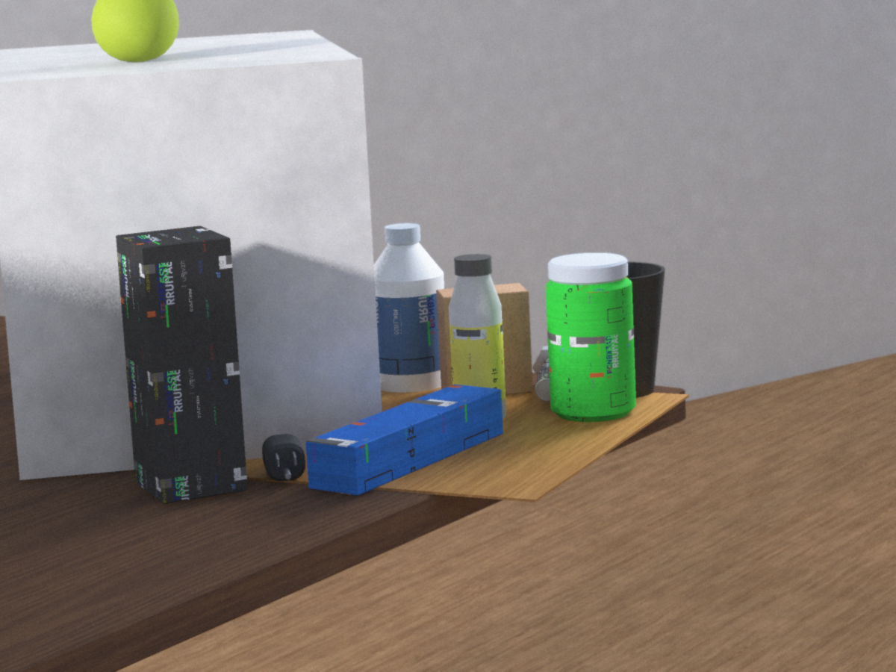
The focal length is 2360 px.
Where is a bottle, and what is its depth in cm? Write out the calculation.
Location: (476, 326)
Endpoints: (472, 254), (478, 386)
Span in pixels = √((478 − 472)² + (386 − 254)²) = 132 px
Actual span ≈ 10.6 cm
Depth = focal length × actual span / span in pixels = 2360 × 10.6 / 132 = 189.5 cm
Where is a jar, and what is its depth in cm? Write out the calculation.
Location: (590, 337)
Endpoints: (587, 253), (593, 421)
Span in pixels = √((593 − 587)² + (421 − 253)²) = 168 px
Actual span ≈ 13.4 cm
Depth = focal length × actual span / span in pixels = 2360 × 13.4 / 168 = 188.2 cm
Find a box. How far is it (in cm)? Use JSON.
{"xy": [403, 439], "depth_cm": 174.7}
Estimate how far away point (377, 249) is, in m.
5.103
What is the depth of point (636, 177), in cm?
549.9
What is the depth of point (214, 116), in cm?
176.9
